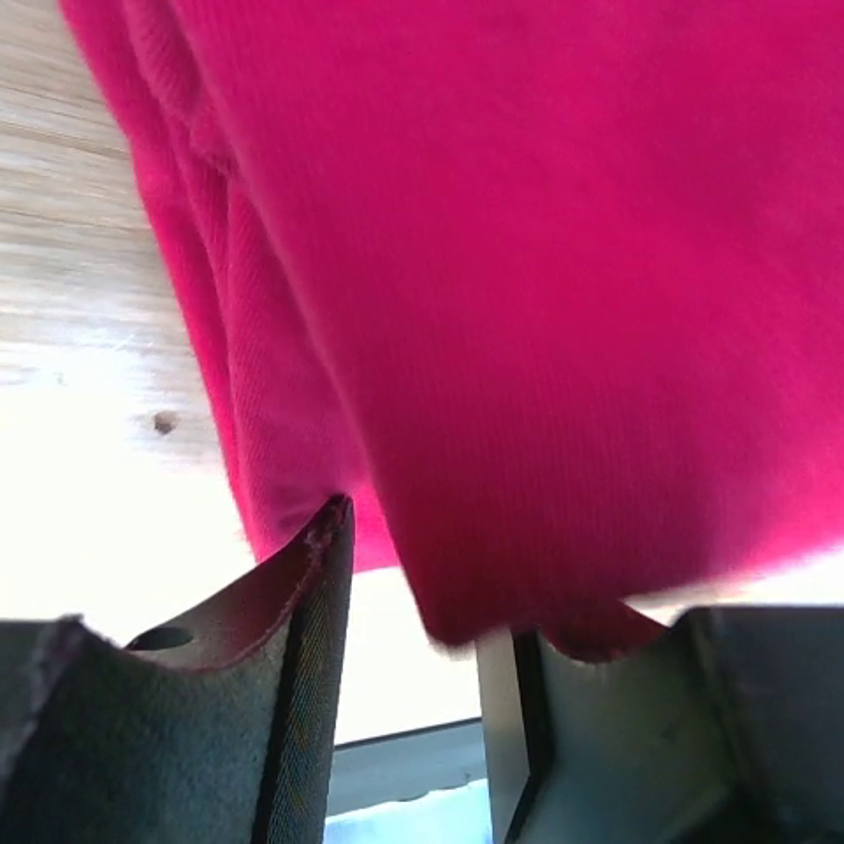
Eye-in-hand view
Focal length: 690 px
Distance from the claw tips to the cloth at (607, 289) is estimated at 6.6 centimeters.
